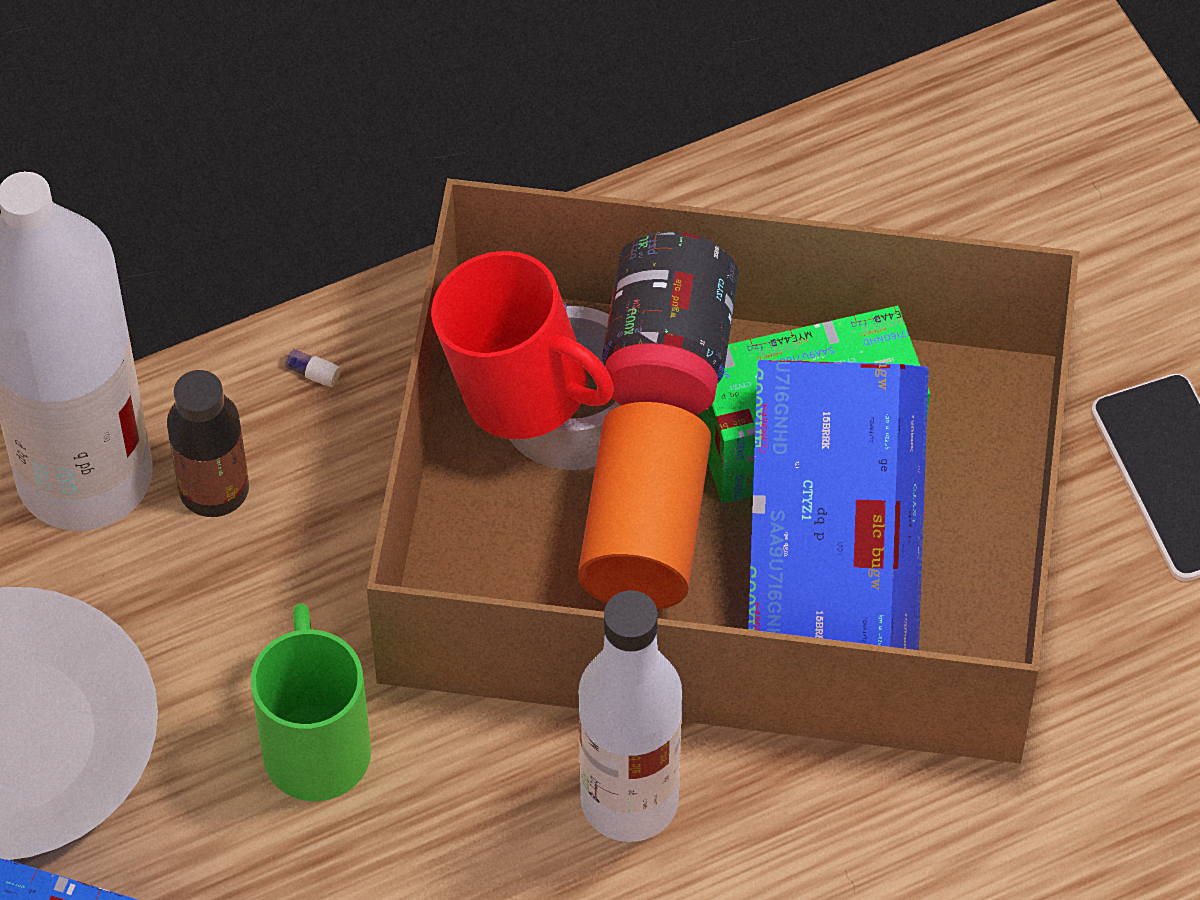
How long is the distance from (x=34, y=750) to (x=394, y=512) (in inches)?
10.47

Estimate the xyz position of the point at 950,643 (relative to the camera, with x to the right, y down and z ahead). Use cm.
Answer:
(21.8, 12.0, 255.6)

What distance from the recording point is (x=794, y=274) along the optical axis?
262.8 centimetres

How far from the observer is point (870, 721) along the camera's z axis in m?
2.50

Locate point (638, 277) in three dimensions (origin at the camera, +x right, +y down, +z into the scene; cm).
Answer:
(2.4, -10.6, 252.6)

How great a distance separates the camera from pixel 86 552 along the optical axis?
259.6 cm

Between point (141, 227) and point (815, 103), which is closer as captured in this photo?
point (815, 103)

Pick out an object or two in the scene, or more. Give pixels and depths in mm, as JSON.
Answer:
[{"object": "phone", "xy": [1159, 462], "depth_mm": 2618}, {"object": "jar", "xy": [670, 320], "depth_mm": 2505}]

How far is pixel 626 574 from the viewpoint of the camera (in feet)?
8.33

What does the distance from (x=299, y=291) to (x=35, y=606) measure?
1.17m

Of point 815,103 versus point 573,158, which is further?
point 573,158

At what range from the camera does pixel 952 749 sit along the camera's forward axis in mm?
2513

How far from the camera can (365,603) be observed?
2.58 meters

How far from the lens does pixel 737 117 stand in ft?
12.46

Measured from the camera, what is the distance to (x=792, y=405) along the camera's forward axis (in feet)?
8.17

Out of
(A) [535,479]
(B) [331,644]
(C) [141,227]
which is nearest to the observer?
(B) [331,644]

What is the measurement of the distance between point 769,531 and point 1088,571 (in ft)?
0.74
